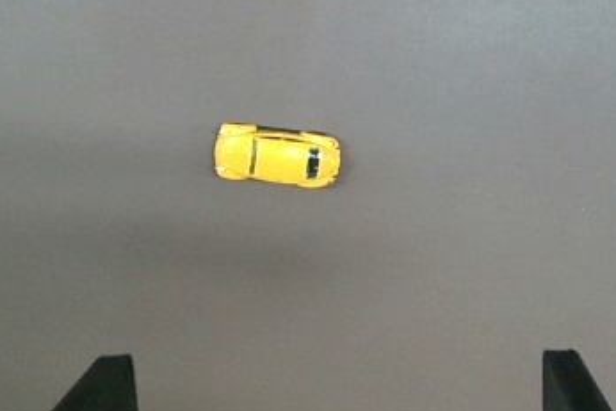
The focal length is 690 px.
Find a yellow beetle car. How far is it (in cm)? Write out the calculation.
Pixel: (250, 152)
Edges: (214, 149), (338, 162)
Span in the image = √((338 - 214)² + (162 - 149)²) = 125 px
True span ≈ 10.2 cm
Depth = focal length × true span / span in the image = 690 × 10.2 / 125 = 56.3 cm
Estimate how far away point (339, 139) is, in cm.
60.2
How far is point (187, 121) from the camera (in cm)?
60.5
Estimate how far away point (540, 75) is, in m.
0.593
